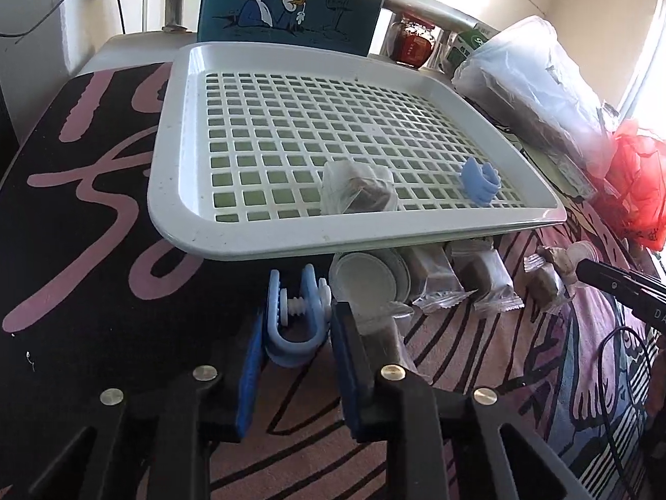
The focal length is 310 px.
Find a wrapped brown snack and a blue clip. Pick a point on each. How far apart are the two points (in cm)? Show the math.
Wrapped brown snack: pixel (358, 187), depth ~ 15.6 cm
Blue clip: pixel (478, 182), depth ~ 19.7 cm
Offset across the image ~ 10.2 cm
Depth offset = 19.7 - 15.6 = 4.1 cm
Straight-line distance = sqrt(offset across the image**2 + depth offset**2) = sqrt(10.2**2 + 4.1**2) = 11.0 cm
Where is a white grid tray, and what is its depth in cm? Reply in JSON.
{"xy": [241, 243], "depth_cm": 11.2}
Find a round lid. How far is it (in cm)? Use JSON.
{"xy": [364, 284], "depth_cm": 15.2}
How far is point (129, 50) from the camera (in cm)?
31.9
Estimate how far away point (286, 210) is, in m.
0.162
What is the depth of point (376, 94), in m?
0.306
